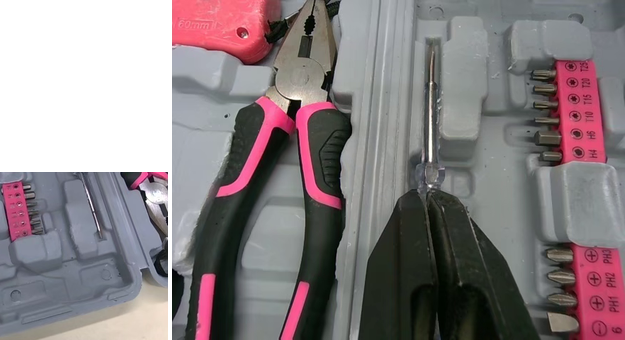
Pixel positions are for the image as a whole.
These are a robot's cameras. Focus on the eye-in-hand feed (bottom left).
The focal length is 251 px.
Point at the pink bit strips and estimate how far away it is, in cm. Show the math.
Location: (24, 207)
Edge pixels: (6, 213), (27, 209)
Span in the image = √((27 − 6)² + (213 − 209)²) = 21 px
Actual span ≈ 1.6 cm
Distance from the camera = focal length × actual span / span in the image = 251 × 1.6 / 21 = 19.1 cm
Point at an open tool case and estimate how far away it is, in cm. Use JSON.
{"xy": [48, 293], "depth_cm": 17.8}
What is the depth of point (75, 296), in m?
0.18
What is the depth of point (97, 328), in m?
0.18
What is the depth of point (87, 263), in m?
0.19
